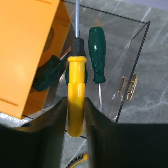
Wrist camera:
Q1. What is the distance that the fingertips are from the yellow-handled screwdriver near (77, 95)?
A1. 19 millimetres.

